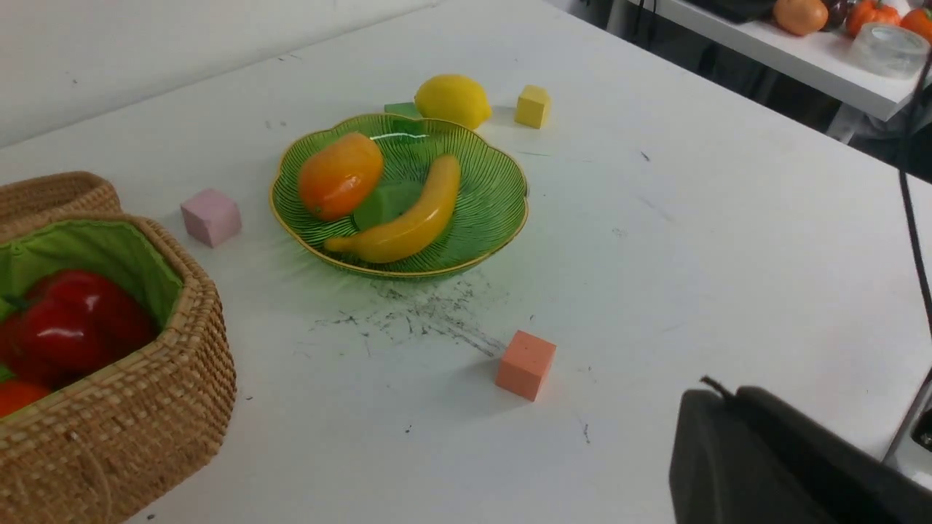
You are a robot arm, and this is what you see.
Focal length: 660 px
Would you say the lemon near x=451, y=99 is wider than 100 mm?
Options: Yes | No
No
